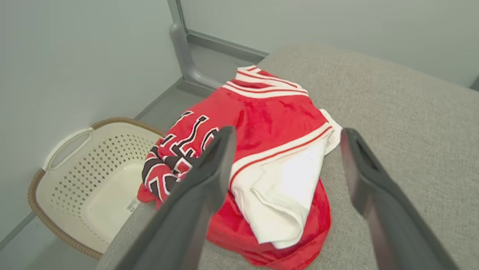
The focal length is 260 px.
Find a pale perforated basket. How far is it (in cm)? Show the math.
Position in the image: (108, 152)
Edges: (53, 149), (132, 200)
Span in pixels = √((132 - 53)² + (200 - 149)²) = 94 px
Physical span ≈ 19.8 cm
Depth = focal length · physical span / span in pixels = 260 · 19.8 / 94 = 54.8 cm
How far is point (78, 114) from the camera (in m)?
0.516
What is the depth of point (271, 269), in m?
0.234
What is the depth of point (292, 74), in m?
0.411
